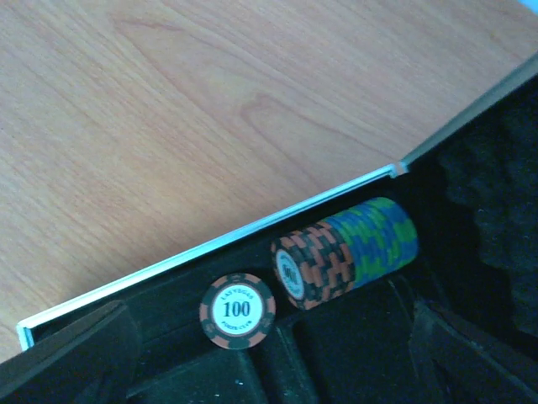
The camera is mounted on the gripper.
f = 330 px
Input: the chip at [238, 306], width
Options: 28 mm | 80 mm | 57 mm | 40 mm
Output: 40 mm
Input: For this image, determine the depth of the chip at [238, 306].
Options: 333 mm | 175 mm
Output: 175 mm
